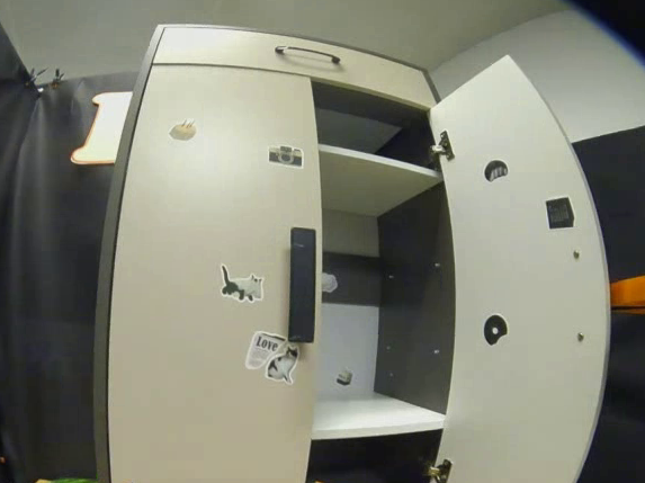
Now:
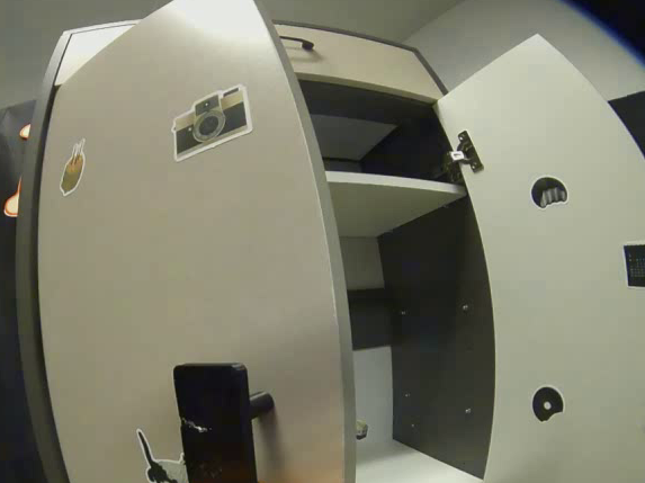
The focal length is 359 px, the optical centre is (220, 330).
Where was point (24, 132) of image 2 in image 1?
[96, 99]
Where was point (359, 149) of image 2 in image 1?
[375, 145]
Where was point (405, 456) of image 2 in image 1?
[383, 401]
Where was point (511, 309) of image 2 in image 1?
[466, 260]
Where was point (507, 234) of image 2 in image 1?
[466, 203]
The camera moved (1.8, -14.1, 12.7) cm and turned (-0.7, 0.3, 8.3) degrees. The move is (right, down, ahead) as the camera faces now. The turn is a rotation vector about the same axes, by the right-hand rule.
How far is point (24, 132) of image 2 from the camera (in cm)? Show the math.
Same point in image 1: (96, 99)
Lens distortion: too large to triangulate
Depth by eye ~ 60.5 cm
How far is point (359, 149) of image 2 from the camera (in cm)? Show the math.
Same point in image 1: (375, 145)
Lens distortion: too large to triangulate
Depth by eye ~ 46.6 cm
